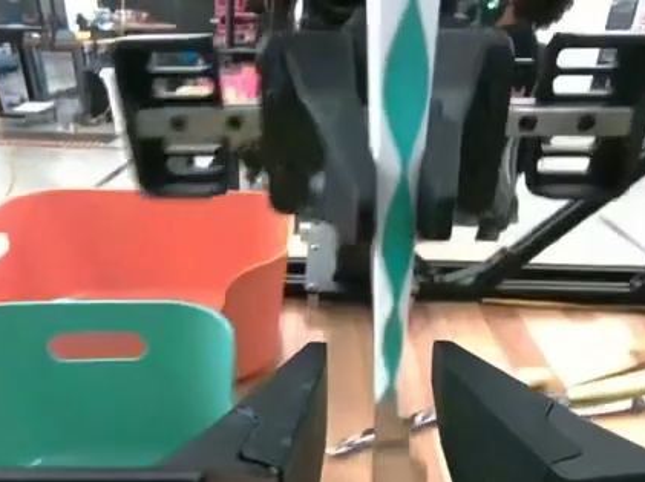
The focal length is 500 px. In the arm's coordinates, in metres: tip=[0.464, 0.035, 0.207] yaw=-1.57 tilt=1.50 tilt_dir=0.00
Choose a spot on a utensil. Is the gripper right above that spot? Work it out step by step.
Utensil: pixel (385, 230)
Going straight down, the gripper lands: below the image
Error right in the image ≈ 0.000 m
Error up in the image ≈ 0.016 m
Image right, in the arm's axes = (cos(yaw), sin(yaw)) = (cos(-1.57), sin(-1.57)) = (0.001, -1.000)
Image up, in the arm's axes = (-sin(yaw), cos(yaw)) = (1.000, 0.001)
Move = error right * image right + error up * image up = 0.000 * (0.001, -1.000) + 0.016 * (1.000, 0.001) = (0.016, 0.000) m
New position = tip + move = (0.464, 0.035) + (0.016, 0.000) = (0.480, 0.035) m
Distance to move = sqrt(0.016^2 + 0.000^2) = 0.016 m
Lined up (within 0.02 m)? 0.016 < 0.02, so yes
